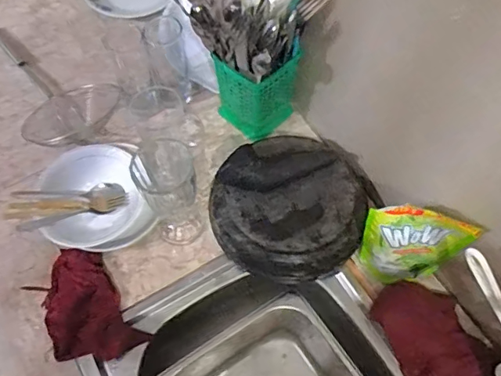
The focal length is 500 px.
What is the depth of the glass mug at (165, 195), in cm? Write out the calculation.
Opposite edges: (158, 138), (176, 245)
True span ≈ 15.2 cm
Apparent span = √((176 − 158)² + (245 − 138)²) = 109 px
Depth = focal length × true span / apparent span = 500 × 15.2 / 109 = 69.7 cm
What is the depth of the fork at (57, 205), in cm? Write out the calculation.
Opposite edges: (2, 208), (126, 202)
True span ≈ 18.8 cm
Apparent span = √((126 − 2)² + (208 − 202)²) = 124 px
Depth = focal length × true span / apparent span = 500 × 18.8 / 124 = 75.8 cm
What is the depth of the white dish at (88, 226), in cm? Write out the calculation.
Opposite edges: (38, 228), (153, 228)
True span ≈ 17.7 cm
Apparent span = 153 − 38 = 115 px
Depth = focal length × true span / apparent span = 500 × 17.7 / 115 = 77.0 cm
